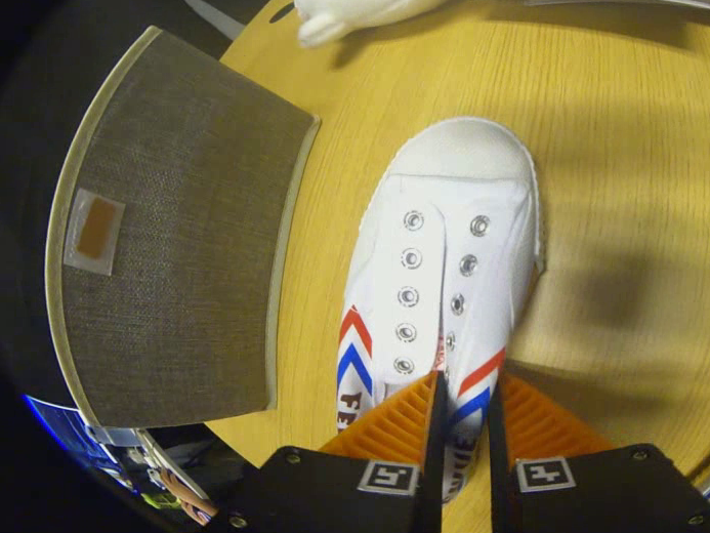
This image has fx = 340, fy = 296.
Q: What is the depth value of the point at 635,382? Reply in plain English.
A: Along the camera's viewing axis, the point at 635,382 is 11.3 cm out.
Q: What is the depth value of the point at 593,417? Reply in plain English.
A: Along the camera's viewing axis, the point at 593,417 is 12.4 cm out.
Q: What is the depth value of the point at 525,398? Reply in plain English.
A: Along the camera's viewing axis, the point at 525,398 is 10.9 cm out.
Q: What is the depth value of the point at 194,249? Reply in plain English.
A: Along the camera's viewing axis, the point at 194,249 is 19.6 cm out.
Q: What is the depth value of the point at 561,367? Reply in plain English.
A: Along the camera's viewing axis, the point at 561,367 is 13.8 cm out.
